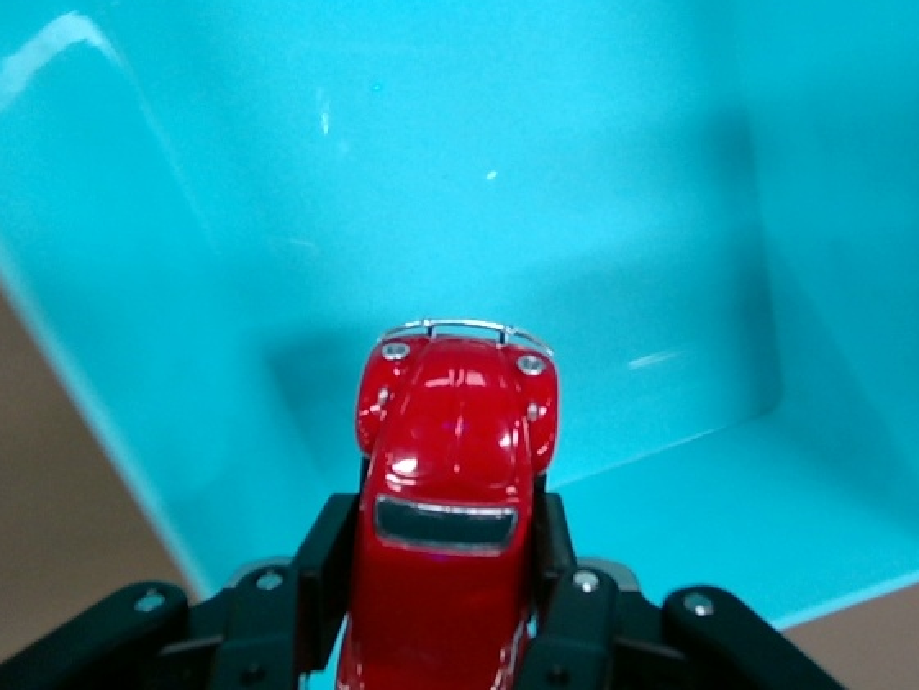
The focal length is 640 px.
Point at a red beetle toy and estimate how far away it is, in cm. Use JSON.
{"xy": [457, 402], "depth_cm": 13.6}
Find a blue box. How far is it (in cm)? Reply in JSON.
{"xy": [669, 140], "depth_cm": 25.8}
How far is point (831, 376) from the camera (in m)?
0.27
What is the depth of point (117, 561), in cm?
28.6
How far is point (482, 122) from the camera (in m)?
0.24
